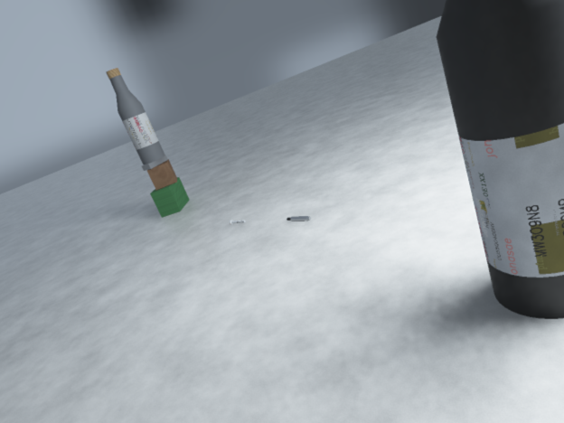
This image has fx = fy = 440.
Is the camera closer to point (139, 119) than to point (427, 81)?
Yes.
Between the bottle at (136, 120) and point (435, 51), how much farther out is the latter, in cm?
134.9 cm.
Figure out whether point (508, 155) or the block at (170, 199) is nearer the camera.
Point (508, 155).
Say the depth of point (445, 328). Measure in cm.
38.0 cm.
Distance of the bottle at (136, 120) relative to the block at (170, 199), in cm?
20.6 cm.
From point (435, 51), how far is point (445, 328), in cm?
235.2 cm.
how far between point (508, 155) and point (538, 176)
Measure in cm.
2.5 cm.
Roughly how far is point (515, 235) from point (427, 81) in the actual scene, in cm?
137.6 cm.
